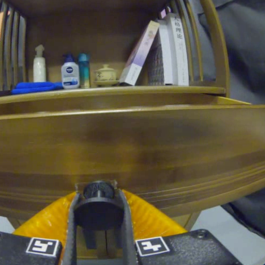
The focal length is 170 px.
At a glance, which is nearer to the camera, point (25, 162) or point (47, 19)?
point (25, 162)

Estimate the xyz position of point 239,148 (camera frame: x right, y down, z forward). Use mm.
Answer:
(123, 22, 167)

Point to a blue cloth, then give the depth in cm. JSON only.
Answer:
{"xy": [37, 87], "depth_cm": 41.5}

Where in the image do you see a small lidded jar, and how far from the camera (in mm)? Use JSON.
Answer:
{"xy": [106, 75], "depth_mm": 512}

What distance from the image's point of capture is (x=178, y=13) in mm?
392

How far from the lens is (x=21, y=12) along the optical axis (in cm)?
36.1

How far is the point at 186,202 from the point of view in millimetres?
174

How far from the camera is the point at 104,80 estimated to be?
0.519 m

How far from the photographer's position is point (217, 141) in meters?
0.156

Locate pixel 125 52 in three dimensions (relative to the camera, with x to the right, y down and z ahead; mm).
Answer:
(-15, -337, 575)

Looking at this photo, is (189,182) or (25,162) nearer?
(25,162)

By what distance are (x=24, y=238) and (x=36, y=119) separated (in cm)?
9.9

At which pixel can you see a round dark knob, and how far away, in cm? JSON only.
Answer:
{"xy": [98, 191], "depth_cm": 12.2}

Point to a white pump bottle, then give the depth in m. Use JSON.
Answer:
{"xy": [39, 65], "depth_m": 0.477}

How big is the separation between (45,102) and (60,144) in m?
0.192

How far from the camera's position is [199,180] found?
6.56 inches

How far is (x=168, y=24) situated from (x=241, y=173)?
0.491 metres

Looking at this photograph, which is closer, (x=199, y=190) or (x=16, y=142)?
(x=16, y=142)

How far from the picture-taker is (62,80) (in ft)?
1.701

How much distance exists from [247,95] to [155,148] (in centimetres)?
88.2

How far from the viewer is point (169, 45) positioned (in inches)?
17.55

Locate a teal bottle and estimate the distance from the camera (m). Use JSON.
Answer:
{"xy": [84, 71], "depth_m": 0.543}
